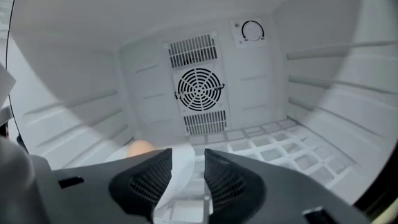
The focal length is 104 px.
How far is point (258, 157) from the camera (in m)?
0.107
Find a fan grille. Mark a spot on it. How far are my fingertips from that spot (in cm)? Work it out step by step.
Where the fingertips would meet: at (182, 147), depth ≈ 10.7 cm
Fan grille: at (200, 89), depth ≈ 19.1 cm
Forward = object depth − fingertip depth = 19.1 − 10.7 = 8.4 cm
Right of the fingertips ≈ 2.7 cm
Down from the fingertips ≈ -6.9 cm
Distance = √(forward² + right² + down²) = √(8.4² + 2.7² + (-6.9)²) = 11.2 cm
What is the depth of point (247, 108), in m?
0.190
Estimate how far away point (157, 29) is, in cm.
17.4
